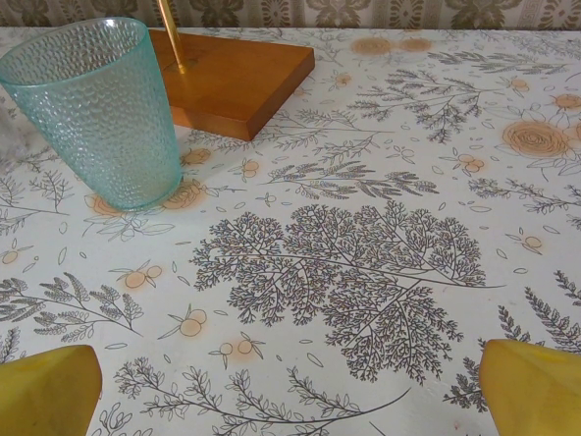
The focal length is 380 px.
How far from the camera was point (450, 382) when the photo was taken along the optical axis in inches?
6.39

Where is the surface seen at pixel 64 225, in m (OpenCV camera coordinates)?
(-0.148, 0.005, 0.247)

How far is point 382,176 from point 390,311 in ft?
0.316

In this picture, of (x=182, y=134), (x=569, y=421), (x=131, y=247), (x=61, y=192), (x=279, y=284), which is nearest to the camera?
(x=569, y=421)

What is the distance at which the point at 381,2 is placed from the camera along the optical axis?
39.4cm

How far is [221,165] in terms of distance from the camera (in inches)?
10.72

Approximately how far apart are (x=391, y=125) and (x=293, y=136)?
0.073 meters

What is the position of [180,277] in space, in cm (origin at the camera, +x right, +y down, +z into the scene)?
(-6.1, 3.3, 21.2)

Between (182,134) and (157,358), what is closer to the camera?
(157,358)

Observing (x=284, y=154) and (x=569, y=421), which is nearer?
(x=569, y=421)

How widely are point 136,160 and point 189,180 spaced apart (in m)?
0.053

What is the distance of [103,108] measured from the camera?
0.184 m

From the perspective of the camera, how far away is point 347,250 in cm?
21.3

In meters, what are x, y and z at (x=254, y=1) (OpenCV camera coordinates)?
(-0.040, -0.243, 0.426)

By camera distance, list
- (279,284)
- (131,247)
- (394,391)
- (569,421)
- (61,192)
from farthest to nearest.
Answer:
1. (61,192)
2. (131,247)
3. (279,284)
4. (394,391)
5. (569,421)

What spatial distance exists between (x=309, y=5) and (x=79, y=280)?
0.361 meters

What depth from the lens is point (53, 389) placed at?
0.076 meters

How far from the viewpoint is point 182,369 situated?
17.6 centimetres

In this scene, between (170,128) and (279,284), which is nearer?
(279,284)

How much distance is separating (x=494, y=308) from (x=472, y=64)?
9.39 inches

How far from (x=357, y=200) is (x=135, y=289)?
13.8 cm

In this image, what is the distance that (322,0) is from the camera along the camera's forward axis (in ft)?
1.335

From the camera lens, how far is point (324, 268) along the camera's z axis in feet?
0.677
